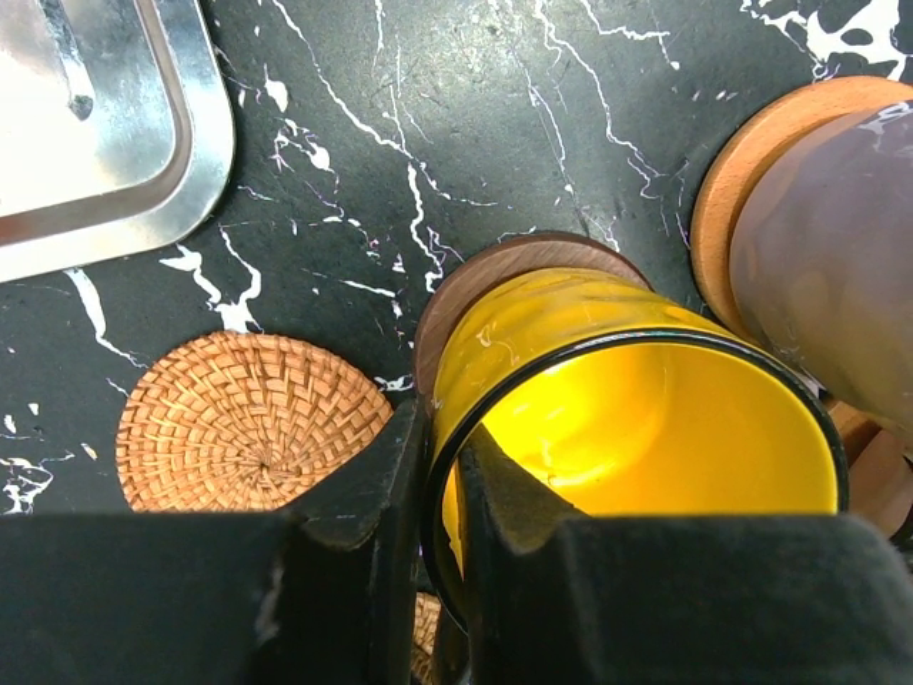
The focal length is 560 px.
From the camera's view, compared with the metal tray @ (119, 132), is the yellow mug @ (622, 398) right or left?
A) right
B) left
A
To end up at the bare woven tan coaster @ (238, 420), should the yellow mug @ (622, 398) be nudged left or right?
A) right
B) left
B
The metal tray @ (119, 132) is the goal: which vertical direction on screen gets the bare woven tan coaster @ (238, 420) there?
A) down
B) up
B
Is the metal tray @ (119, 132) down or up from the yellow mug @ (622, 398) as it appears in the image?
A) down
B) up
B
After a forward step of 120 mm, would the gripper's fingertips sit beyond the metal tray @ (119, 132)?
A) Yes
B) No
A
